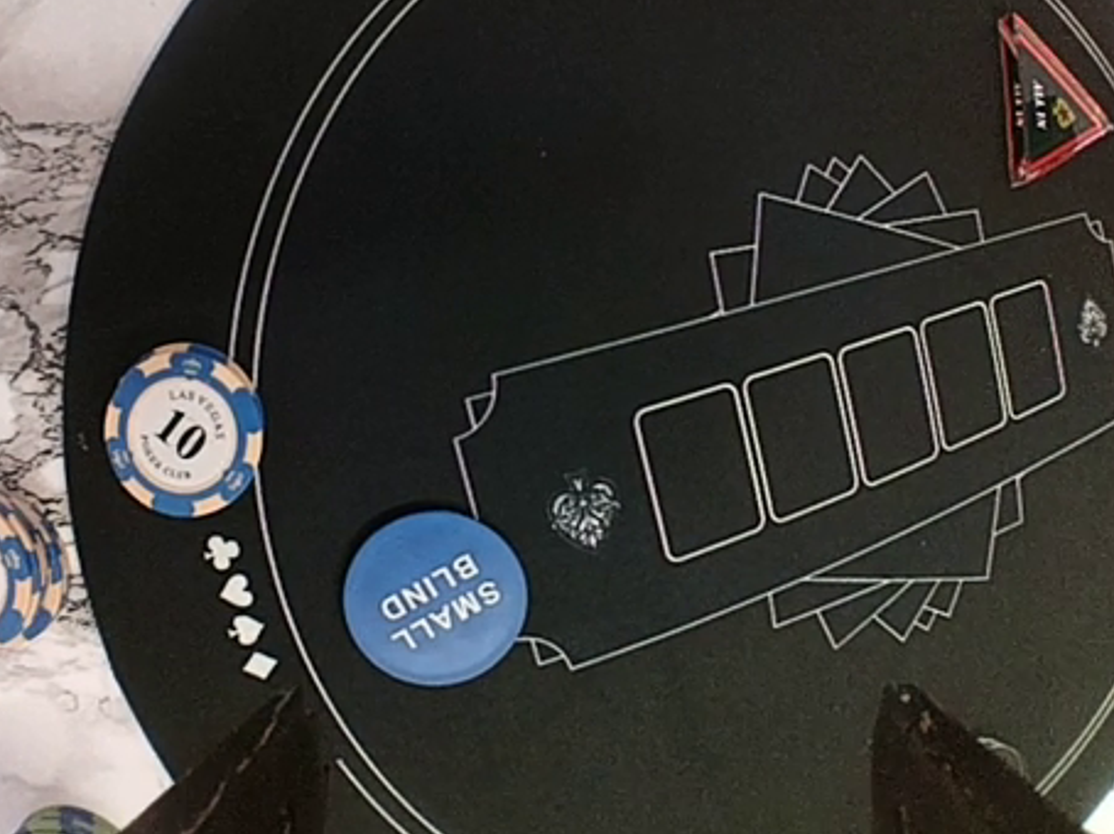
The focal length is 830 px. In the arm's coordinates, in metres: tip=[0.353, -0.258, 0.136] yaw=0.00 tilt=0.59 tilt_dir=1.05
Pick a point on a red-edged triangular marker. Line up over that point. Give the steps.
Red-edged triangular marker: at (1053, 116)
Where the gripper would land: (447, 550)
Gap right in the image ≈ 0.233 m
Gap up in the image ≈ 0.142 m
Image right, in the arm's axes = (cos(yaw), sin(yaw)) = (cos(0.00), sin(0.00)) = (1.000, 0.000)
Image up, in the arm's axes = (-sin(yaw), cos(yaw)) = (0.000, 1.000)
Move = gap right × image right + gap up × image up = 0.233 × (1.000, 0.000) + 0.142 × (0.000, 1.000) = (0.233, 0.142) m
Target = tip + move = (0.353, -0.258) + (0.233, 0.142) = (0.586, -0.116) m
Distance to move = √(0.233² + 0.142²) = 0.273 m
Lined up before moving (within 0.02 m)? 0.273 ≥ 0.02, so no
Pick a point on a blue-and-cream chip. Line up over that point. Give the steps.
Blue-and-cream chip: at (182, 428)
Where the gripper would land: (447, 550)
Gap right in the image ≈ -0.066 m
Gap up in the image ≈ 0.033 m
Image right, in the arm's axes = (cos(yaw), sin(yaw)) = (cos(0.00), sin(0.00)) = (1.000, 0.000)
Image up, in the arm's axes = (-sin(yaw), cos(yaw)) = (0.000, 1.000)
Move = gap right × image right + gap up × image up = -0.066 × (1.000, 0.000) + 0.033 × (0.000, 1.000) = (-0.066, 0.033) m
Target = tip + move = (0.353, -0.258) + (-0.066, 0.033) = (0.287, -0.225) m
Distance to move = √((-0.066)² + 0.033²) = 0.074 m
Lined up before moving (within 0.02 m)? 0.074 ≥ 0.02, so no
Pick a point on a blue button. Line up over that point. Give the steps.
Blue button: at (437, 587)
Where the gripper would land: (447, 550)
Gap right in the image ≈ -0.003 m
Gap up in the image ≈ -0.010 m
Image right, in the arm's axes = (cos(yaw), sin(yaw)) = (cos(0.00), sin(0.00)) = (1.000, 0.000)
Image up, in the arm's axes = (-sin(yaw), cos(yaw)) = (0.000, 1.000)
Move = gap right × image right + gap up × image up = -0.003 × (1.000, 0.000) + (-0.010) × (0.000, 1.000) = (-0.003, -0.010) m
Target = tip + move = (0.353, -0.258) + (-0.003, -0.010) = (0.350, -0.268) m
Distance to move = √((-0.003)² + (-0.010)²) = 0.010 m
Lined up before moving (within 0.02 m)? 0.010 < 0.02, so yes
